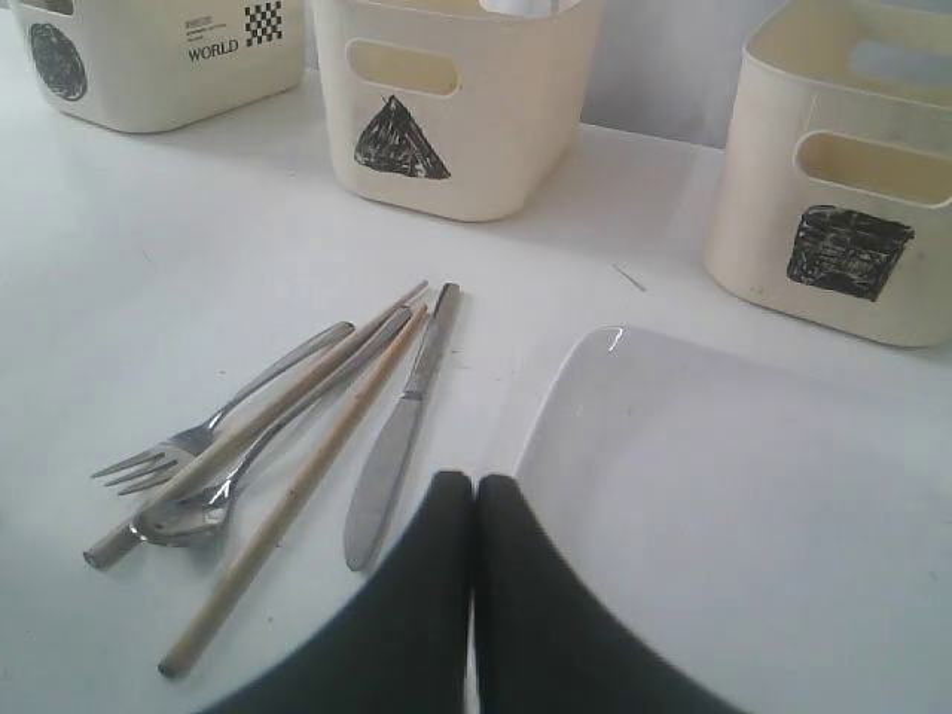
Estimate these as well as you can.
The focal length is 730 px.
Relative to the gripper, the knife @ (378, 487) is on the left.
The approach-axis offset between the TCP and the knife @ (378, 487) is 19.6 centimeters.
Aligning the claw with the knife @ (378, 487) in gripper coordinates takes 4.3 centimeters left and 11.9 centimeters down.
